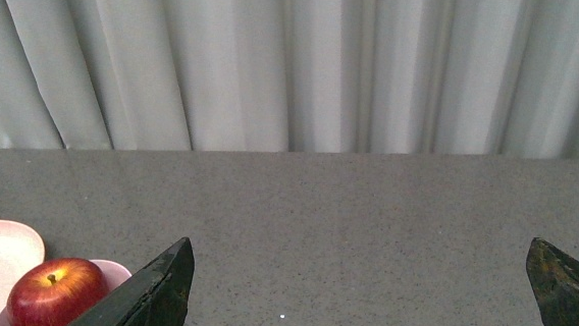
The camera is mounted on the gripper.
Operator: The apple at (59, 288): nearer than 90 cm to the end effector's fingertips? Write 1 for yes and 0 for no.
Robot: 1
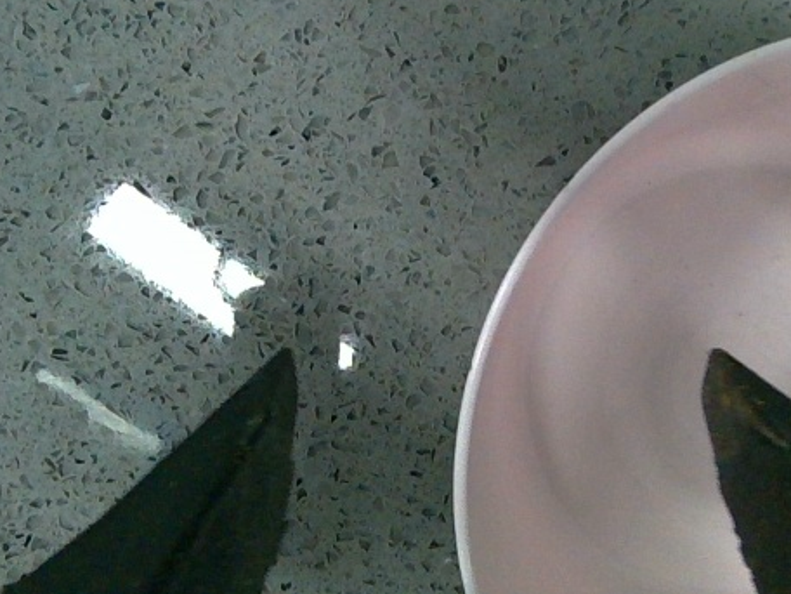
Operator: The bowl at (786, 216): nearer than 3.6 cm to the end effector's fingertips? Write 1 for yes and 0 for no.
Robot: 0
